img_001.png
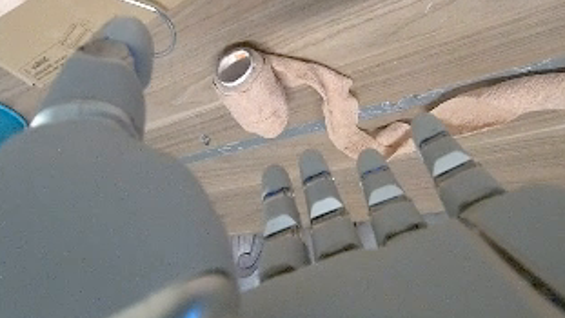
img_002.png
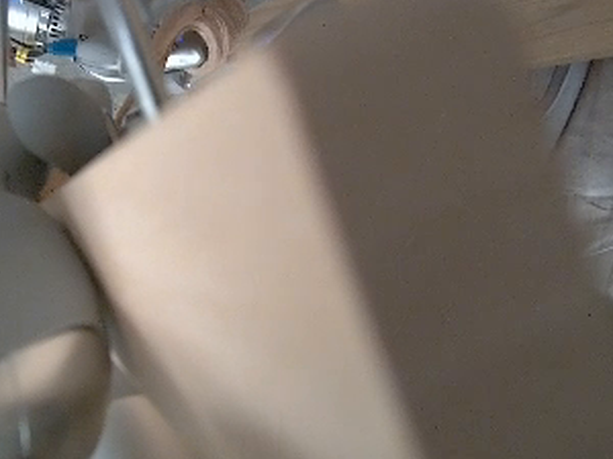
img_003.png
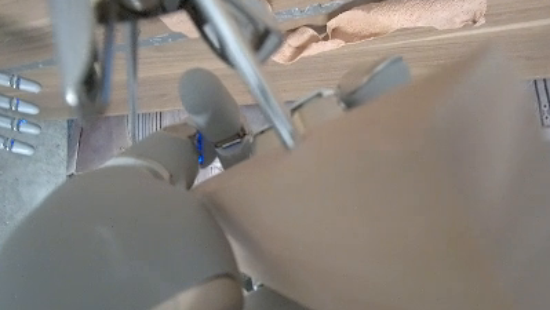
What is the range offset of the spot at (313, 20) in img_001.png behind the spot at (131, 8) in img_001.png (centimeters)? Around 8.1 cm, I think.
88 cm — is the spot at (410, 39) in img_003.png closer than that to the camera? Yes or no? Yes.
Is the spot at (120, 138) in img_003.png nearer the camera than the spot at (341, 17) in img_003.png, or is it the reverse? That would be the spot at (341, 17) in img_003.png.
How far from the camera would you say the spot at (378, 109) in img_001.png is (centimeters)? The spot at (378, 109) in img_001.png sits about 42.6 cm away.
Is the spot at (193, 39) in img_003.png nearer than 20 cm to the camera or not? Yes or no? No.
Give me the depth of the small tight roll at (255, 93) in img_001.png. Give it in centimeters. The depth is 35.1 cm.
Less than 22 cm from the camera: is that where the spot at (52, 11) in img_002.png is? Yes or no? No.
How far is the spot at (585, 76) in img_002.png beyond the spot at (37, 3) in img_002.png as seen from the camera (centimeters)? Looks like 21.8 cm.
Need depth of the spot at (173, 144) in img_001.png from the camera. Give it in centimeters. 53.3 cm from the camera.
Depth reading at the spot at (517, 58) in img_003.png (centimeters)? It's roughly 46.0 cm from the lens.
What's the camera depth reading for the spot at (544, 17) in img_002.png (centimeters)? 50.3 cm or so.
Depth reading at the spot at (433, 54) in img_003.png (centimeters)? 46.3 cm or so.
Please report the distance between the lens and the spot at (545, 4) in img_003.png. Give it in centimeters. The spot at (545, 4) in img_003.png sits about 35.1 cm away.
